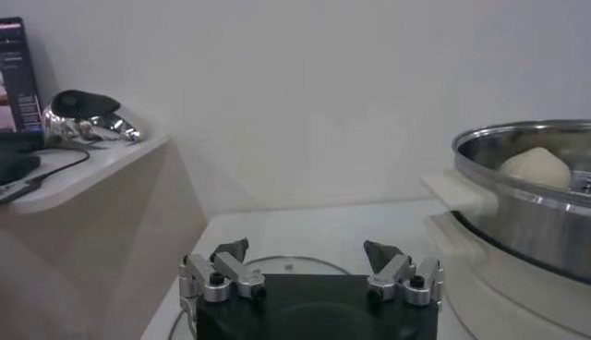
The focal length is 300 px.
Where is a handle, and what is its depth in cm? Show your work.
Pixel: (460, 194)
Edge pixels: (428, 175), (492, 214)
Apparent size = sqrt((492 - 428)^2 + (214 - 175)^2) = 75 px
Physical size: about 8.0 cm
Depth = focal length * physical size / apparent size = 300 * 8.0 / 75 = 32.0 cm
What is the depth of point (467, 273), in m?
0.353
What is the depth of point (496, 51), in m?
0.586
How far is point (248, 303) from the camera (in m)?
0.144
